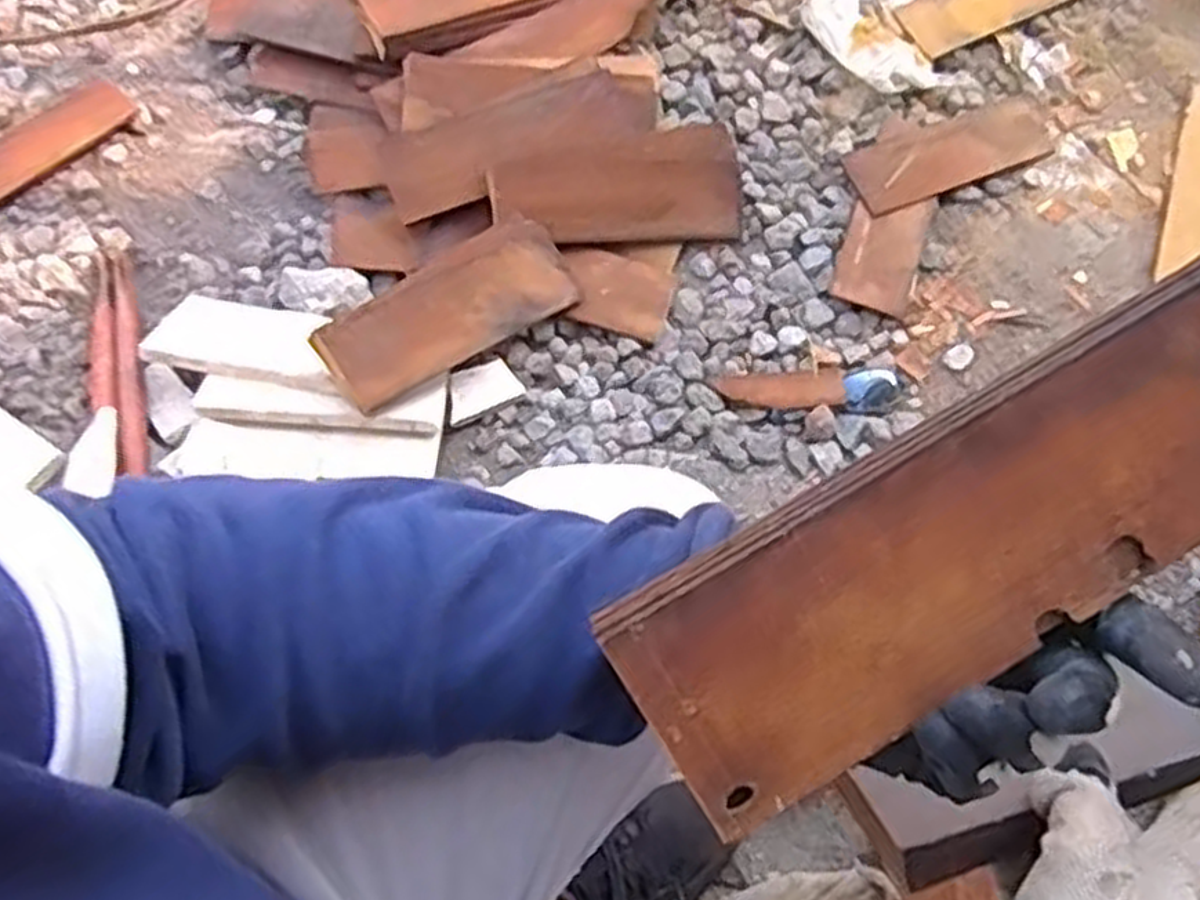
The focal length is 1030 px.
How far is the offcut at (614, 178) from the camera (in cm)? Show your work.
Edge pixels: (489, 195), (740, 181)
Physical span: about 24.1 cm
Span in pixels = sqrt((740 - 489)^2 + (195 - 181)^2) = 251 px
Depth = focal length * physical span / span in pixels = 1030 * 24.1 / 251 = 98.9 cm
